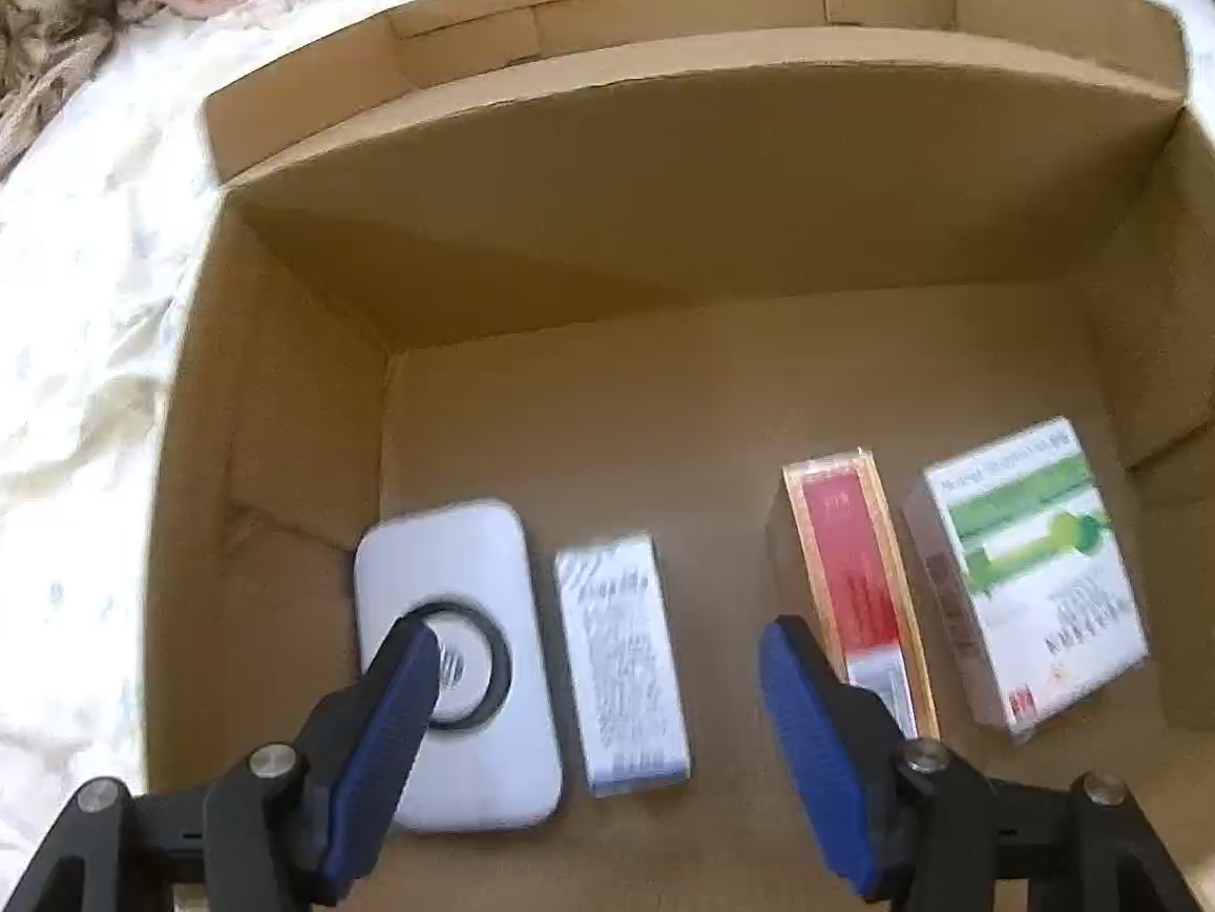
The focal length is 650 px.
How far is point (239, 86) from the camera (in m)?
0.164
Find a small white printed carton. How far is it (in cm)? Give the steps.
Pixel: (624, 666)
Edge pixels: (570, 674), (673, 657)
Span in pixels = sqrt((673 - 570)^2 + (674 - 657)^2) = 104 px
Physical span ≈ 2.9 cm
Depth = focal length * physical span / span in pixels = 650 * 2.9 / 104 = 18.1 cm
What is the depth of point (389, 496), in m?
0.223
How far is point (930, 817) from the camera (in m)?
0.062
